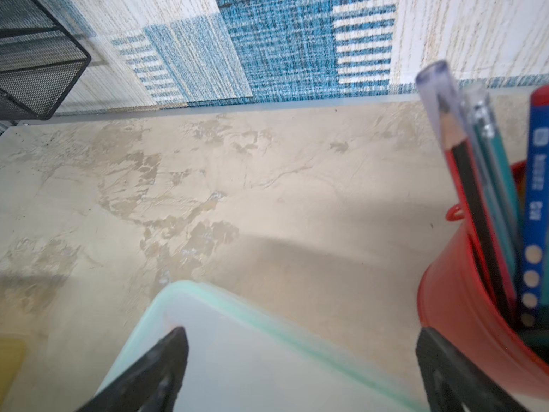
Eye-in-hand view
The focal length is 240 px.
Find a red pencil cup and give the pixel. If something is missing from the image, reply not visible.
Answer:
(482, 329)
